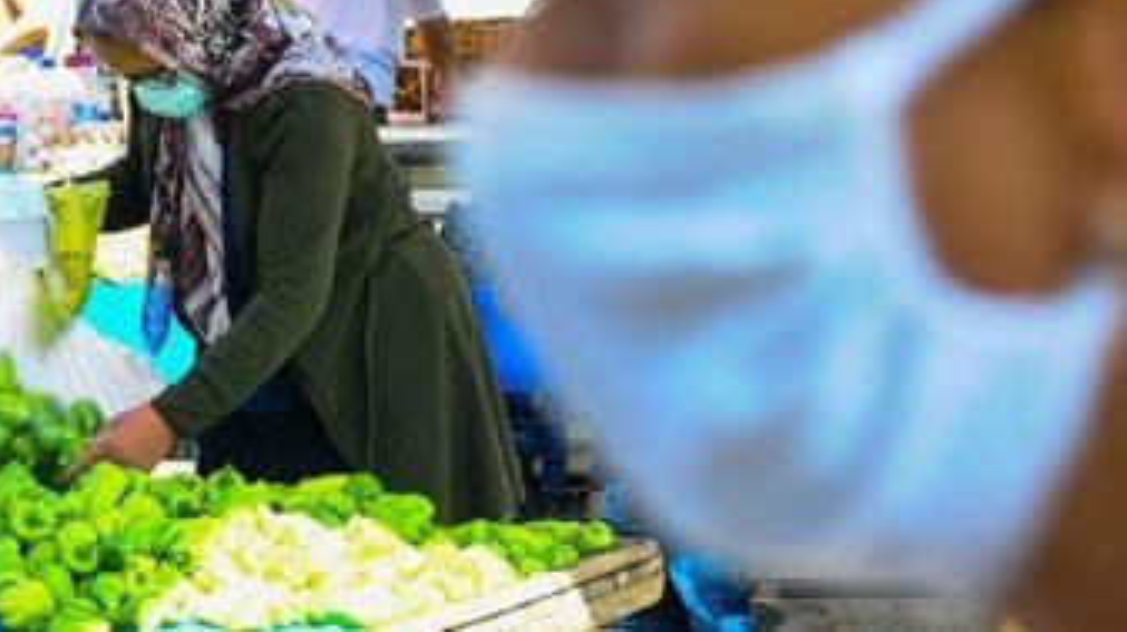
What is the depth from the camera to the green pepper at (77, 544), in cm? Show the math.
Edges: (77, 520), (78, 573)
Real size across the line of sight ≈ 8.4 cm
Size in the image = sqrt((78 - 77)^2 + (573 - 520)^2) = 53 px
Focal length ≈ 2930 px
Distance from the camera = focal length * real size / size in the image = 2930 * 8.4 / 53 = 464.4 cm
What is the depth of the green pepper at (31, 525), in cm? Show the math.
Edges: (6, 522), (57, 522)
Real size across the line of sight ≈ 8.3 cm
Size in the image = 57 - 6 = 51 px
Distance from the camera = focal length * real size / size in the image = 2930 * 8.3 / 51 = 476.8 cm
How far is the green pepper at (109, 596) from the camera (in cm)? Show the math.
Edges: (116, 572), (116, 627)
Real size across the line of sight ≈ 8.6 cm
Size in the image = 627 - 572 = 55 px
Distance from the camera = focal length * real size / size in the image = 2930 * 8.6 / 55 = 458.1 cm
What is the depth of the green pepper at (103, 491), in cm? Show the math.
Edges: (75, 485), (130, 485)
Real size across the line of sight ≈ 9.2 cm
Size in the image = 130 - 75 = 55 px
Distance from the camera = focal length * real size / size in the image = 2930 * 9.2 / 55 = 490.1 cm
